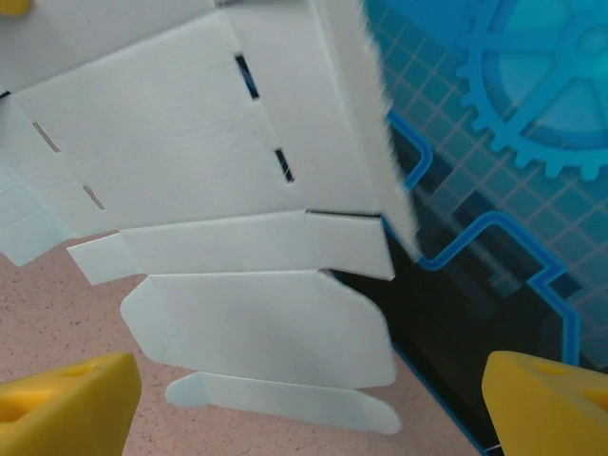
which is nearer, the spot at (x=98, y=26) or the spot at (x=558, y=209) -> spot at (x=98, y=26)
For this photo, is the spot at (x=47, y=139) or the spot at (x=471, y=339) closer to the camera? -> spot at (x=47, y=139)
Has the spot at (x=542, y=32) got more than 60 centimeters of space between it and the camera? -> No.
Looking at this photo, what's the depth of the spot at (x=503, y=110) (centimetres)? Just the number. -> 46.5
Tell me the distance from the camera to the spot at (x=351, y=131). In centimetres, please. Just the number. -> 15.6
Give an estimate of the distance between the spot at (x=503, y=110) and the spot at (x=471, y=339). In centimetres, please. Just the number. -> 33.5
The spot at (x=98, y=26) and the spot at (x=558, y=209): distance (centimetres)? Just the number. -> 49.7
